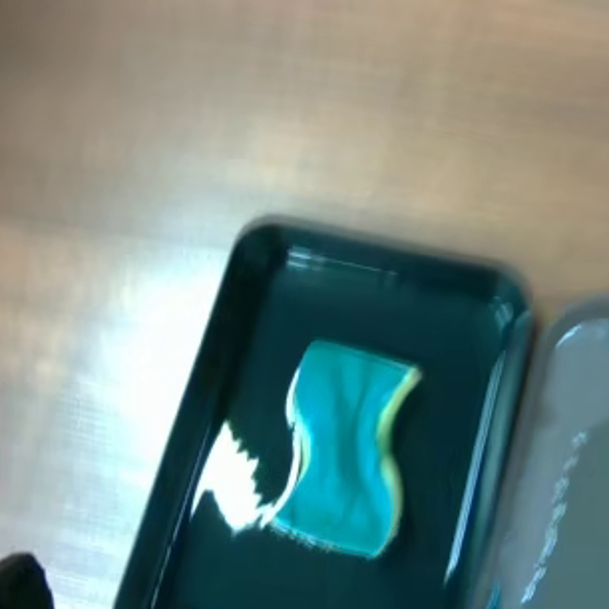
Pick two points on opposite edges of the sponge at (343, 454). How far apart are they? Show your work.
Physical span ≈ 11.2 cm
Opposite edges: (324, 547), (366, 353)
Span in pixels = √((366 - 324)² + (547 - 353)²) = 198 px
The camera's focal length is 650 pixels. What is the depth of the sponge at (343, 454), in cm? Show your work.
Distance from the camera = focal length · physical span / span in pixels = 650 · 11.2 / 198 = 36.8 cm
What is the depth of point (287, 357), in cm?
41.6
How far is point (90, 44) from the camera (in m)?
0.49
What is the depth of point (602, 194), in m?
0.43
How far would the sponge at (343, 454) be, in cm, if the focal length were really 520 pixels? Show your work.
Distance from the camera = focal length · physical span / span in pixels = 520 · 11.2 / 198 = 29.4 cm
